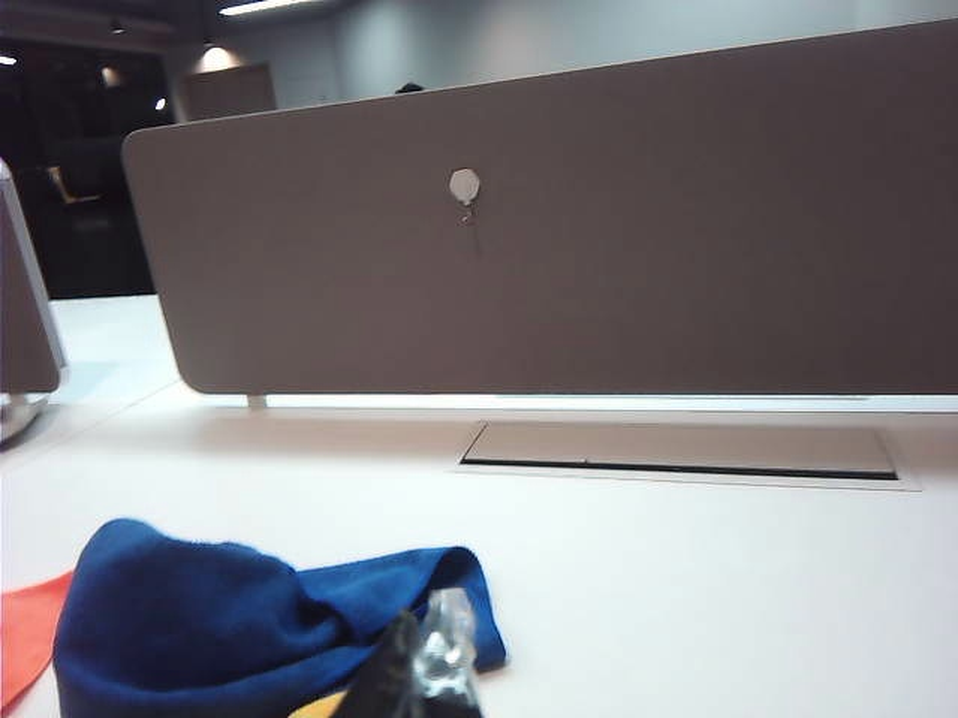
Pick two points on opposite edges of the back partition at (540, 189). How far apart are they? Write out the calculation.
Real span ≈ 31.8 cm
Edges: (540, 78), (540, 392)
Span in pixels = 392 - 78 = 314 px
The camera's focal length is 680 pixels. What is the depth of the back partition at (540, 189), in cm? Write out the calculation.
Distance = focal length · real span / span in pixels = 680 · 31.8 / 314 = 68.9 cm
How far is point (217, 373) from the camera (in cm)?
86.2
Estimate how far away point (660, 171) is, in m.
0.63
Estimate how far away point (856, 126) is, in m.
0.58
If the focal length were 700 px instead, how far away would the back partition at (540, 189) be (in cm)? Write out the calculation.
Distance = focal length · real span / span in pixels = 700 · 31.8 / 314 = 70.9 cm
